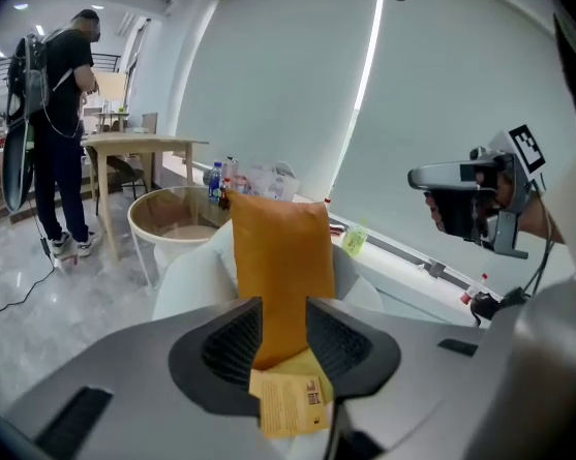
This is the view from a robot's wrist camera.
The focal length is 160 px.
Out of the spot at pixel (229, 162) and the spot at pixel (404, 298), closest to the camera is the spot at pixel (404, 298).
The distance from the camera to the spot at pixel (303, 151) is 91.3 centimeters.
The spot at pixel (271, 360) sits 39.6 centimeters from the camera.
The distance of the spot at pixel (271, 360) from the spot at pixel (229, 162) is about 106.7 centimeters.
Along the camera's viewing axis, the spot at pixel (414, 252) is 83.8 centimeters out.
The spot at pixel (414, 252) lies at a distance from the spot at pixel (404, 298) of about 32.2 centimeters.
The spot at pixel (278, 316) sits 39.7 centimeters from the camera.
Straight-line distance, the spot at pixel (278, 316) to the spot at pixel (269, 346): 9.9 centimeters.
